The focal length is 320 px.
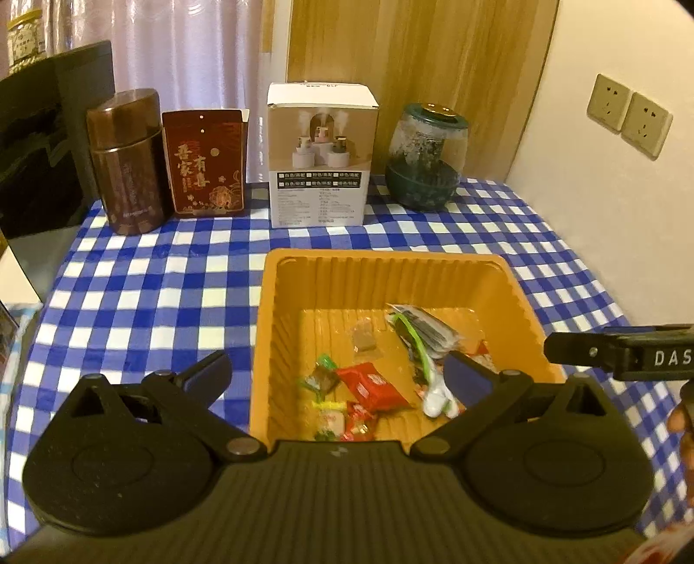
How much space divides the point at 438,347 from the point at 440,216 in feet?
0.95

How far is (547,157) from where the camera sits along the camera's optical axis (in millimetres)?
533

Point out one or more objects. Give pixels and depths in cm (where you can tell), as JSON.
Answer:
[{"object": "white carton", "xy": [321, 155], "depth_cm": 38.4}, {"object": "white-and-green packet", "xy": [434, 391], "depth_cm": 26.7}, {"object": "green-lidded glass jar", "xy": [427, 155]}, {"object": "grey-black sachet", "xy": [427, 330], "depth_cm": 30.3}, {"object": "red packet", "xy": [373, 388], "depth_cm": 26.1}, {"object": "black box", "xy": [44, 142]}]

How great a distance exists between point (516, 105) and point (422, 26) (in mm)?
274

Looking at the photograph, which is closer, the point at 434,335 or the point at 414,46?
the point at 434,335

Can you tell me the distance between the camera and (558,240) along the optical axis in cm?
52.2

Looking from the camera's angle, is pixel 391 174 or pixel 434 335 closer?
pixel 434 335

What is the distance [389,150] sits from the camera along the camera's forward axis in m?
0.49

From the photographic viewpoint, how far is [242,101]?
1.14 meters

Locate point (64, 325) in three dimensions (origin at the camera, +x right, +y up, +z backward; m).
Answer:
(-0.324, -0.061, -0.277)

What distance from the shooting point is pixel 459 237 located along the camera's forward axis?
0.48 m

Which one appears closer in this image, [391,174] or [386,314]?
[386,314]

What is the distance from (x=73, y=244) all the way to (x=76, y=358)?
216 mm

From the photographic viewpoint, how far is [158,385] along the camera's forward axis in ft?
0.26

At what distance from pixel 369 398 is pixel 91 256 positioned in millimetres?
412

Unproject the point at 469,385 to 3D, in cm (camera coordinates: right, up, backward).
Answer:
(4.8, -4.1, -10.8)

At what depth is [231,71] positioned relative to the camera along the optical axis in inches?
40.57

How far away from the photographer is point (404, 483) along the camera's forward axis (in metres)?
0.05
